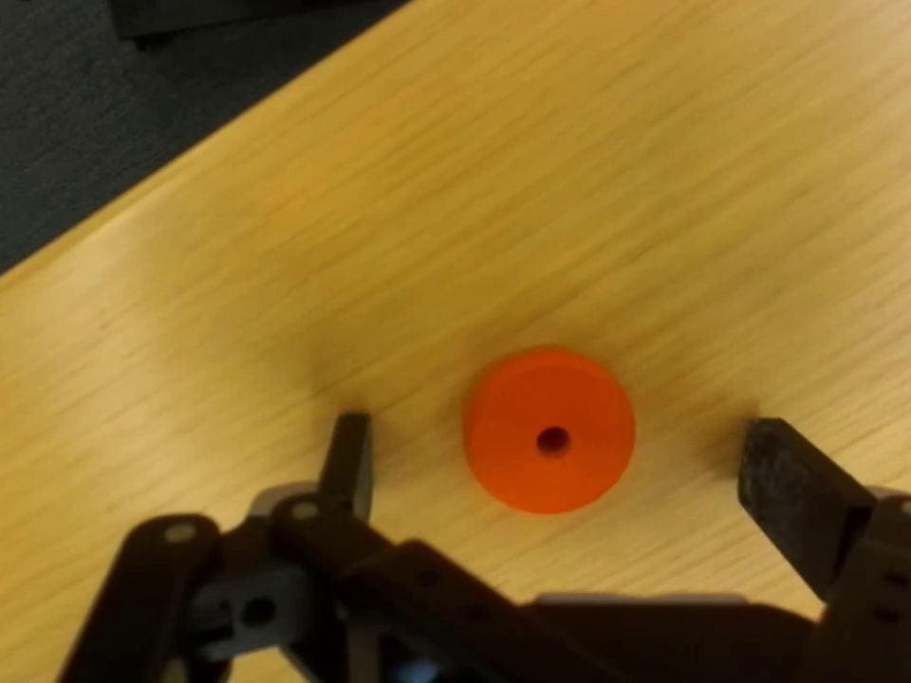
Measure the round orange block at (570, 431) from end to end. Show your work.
Physical size: about 3.7 cm
Edges: (464, 431), (635, 431)
Size in the image = 635 - 464 = 171 px
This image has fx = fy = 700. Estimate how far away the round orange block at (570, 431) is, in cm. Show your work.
Depth = focal length * physical size / size in the image = 700 * 3.7 / 171 = 15.1 cm
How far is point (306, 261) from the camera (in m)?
0.145
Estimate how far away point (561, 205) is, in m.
0.143
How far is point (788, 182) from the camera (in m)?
0.144
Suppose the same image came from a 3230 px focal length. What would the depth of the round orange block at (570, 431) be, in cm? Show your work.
Depth = focal length * physical size / size in the image = 3230 * 3.7 / 171 = 69.9 cm
